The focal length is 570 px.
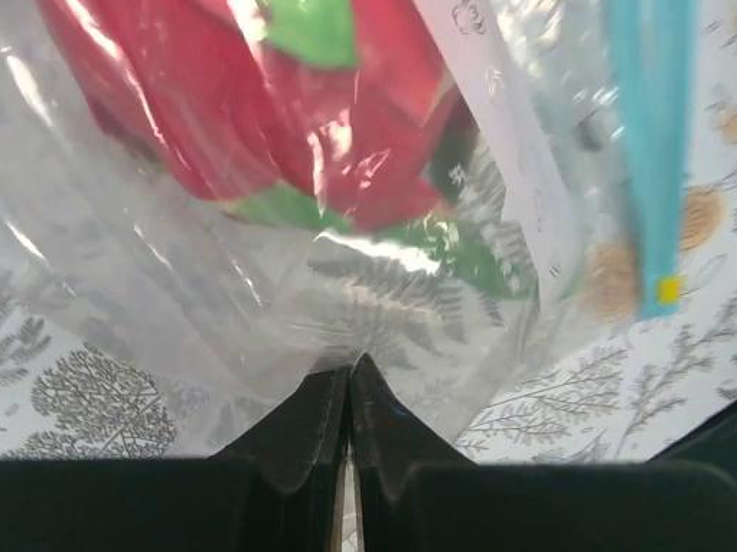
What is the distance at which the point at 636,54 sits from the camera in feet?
0.712

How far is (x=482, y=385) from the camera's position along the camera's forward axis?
26.5 centimetres

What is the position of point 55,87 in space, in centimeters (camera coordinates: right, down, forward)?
(-10.4, -6.3, 18.5)

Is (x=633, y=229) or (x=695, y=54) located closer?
(x=695, y=54)

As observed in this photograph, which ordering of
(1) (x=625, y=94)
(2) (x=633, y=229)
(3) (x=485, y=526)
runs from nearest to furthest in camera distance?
(3) (x=485, y=526)
(1) (x=625, y=94)
(2) (x=633, y=229)

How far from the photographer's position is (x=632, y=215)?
0.246m

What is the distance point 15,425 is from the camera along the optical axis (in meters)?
0.228

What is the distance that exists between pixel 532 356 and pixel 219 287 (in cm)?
14.6

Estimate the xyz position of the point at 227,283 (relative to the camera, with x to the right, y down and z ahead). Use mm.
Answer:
(-56, 3, 221)

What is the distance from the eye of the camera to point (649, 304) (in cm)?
26.7

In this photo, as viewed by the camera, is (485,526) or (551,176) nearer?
(485,526)

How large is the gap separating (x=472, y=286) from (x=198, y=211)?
11.3 centimetres

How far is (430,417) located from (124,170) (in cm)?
16.9

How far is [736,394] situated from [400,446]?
29.3 cm

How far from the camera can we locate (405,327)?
0.796 ft

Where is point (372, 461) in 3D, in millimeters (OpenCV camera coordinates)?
(1, 25, 77)

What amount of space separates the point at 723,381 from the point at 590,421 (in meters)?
0.075

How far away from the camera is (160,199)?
0.204 m

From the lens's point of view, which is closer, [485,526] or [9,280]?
[485,526]

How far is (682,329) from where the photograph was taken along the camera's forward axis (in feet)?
0.911

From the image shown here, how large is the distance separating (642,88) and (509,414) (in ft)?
0.508

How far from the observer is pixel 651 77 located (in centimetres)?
22.1

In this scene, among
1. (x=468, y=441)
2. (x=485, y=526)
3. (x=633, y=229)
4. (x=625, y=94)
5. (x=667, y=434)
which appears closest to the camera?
(x=485, y=526)
